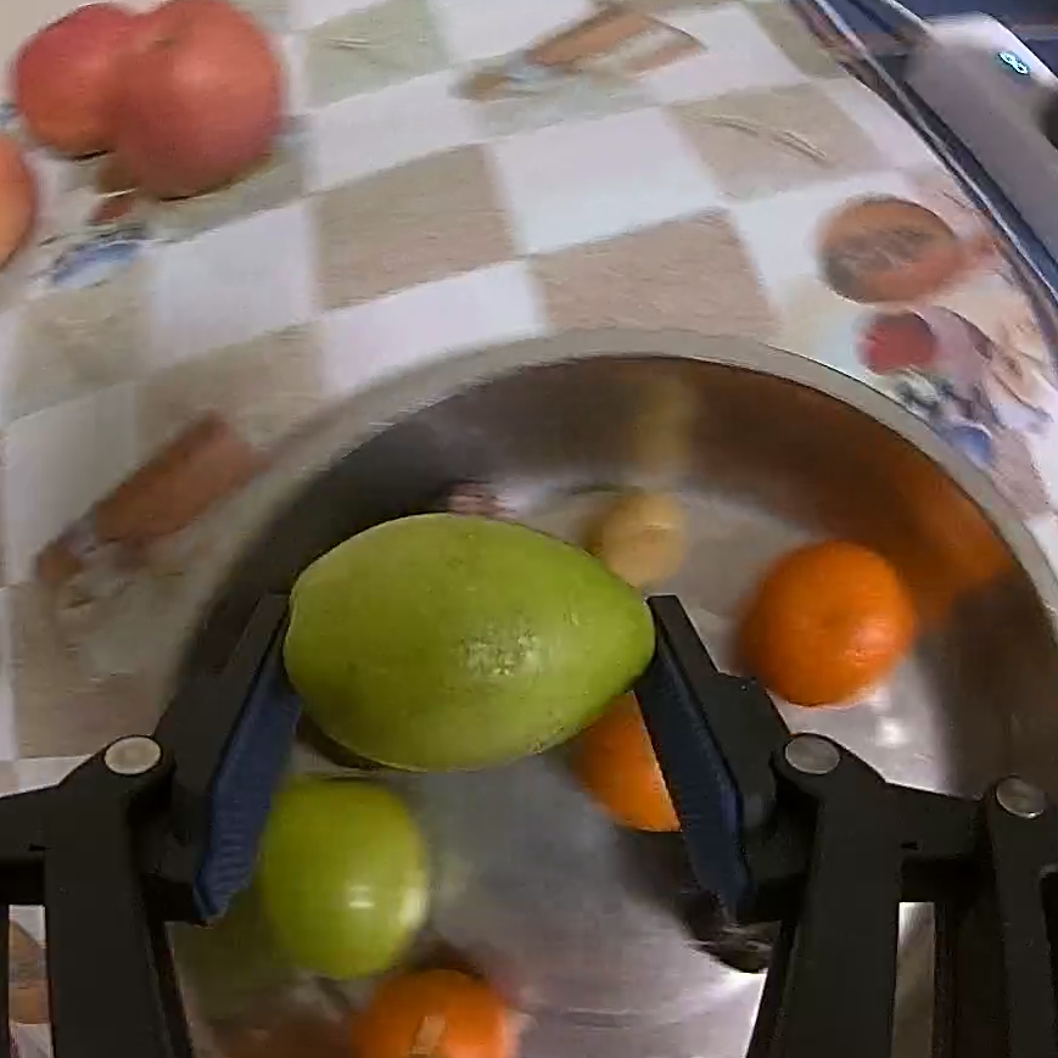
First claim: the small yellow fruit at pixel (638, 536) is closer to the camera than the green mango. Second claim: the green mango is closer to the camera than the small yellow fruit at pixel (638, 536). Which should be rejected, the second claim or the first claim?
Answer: the first claim
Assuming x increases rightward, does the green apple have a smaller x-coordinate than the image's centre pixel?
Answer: yes
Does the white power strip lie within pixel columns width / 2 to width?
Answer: yes
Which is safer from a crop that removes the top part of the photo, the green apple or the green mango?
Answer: the green apple
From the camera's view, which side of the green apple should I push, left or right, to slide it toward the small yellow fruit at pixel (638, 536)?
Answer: left
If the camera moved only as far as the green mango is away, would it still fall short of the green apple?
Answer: yes
